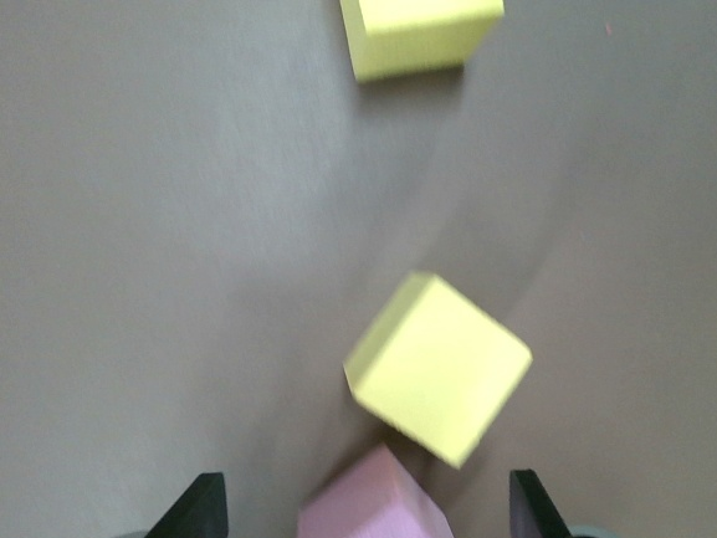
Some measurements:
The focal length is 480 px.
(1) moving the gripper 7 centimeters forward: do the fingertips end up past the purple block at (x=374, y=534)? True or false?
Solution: True.
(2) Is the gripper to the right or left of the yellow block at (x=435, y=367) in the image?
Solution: Left.
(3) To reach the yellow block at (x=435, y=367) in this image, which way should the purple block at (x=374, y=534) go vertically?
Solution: Up.
